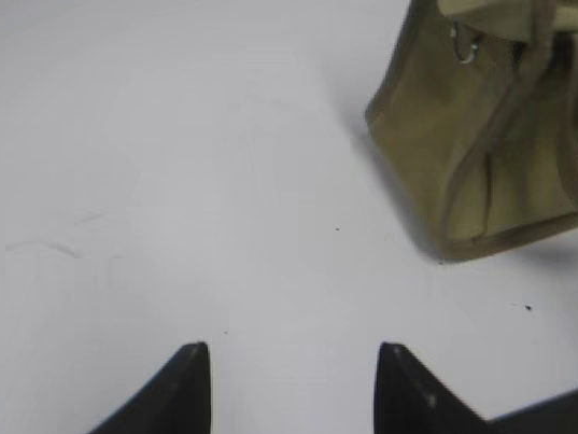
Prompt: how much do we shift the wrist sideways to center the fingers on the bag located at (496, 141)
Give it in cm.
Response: 12.9 right

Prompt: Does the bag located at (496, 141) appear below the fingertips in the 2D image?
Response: no

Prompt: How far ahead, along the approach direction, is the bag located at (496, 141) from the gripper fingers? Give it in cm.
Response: 23.2

